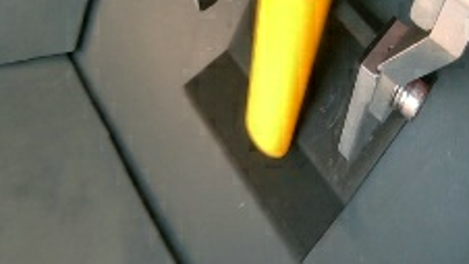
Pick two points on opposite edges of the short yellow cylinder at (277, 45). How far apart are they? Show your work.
Real size ≈ 3.1 cm
Edge pixels: (255, 43), (317, 50)
Apparent size = √((317 − 255)² + (50 − 43)²) = 62 px
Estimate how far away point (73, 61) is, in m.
0.376
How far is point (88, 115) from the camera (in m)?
0.346
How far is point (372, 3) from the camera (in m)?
0.191
